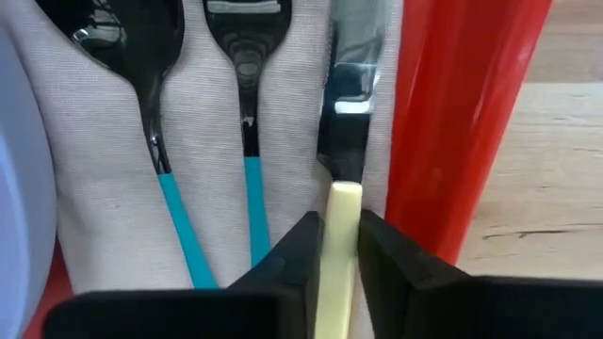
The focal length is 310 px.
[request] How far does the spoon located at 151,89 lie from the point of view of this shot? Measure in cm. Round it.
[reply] About 9 centimeters from the camera.
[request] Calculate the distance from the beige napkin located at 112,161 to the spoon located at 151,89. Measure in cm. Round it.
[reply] I'd say 3 centimeters.
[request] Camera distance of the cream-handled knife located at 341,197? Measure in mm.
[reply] Roughly 97 millimeters from the viewpoint.
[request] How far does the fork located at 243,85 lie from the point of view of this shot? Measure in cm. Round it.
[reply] Around 9 centimeters.
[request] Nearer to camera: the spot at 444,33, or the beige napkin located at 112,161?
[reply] Pretty sure it's the spot at 444,33.
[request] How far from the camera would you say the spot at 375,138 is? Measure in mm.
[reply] The spot at 375,138 sits about 97 millimeters away.
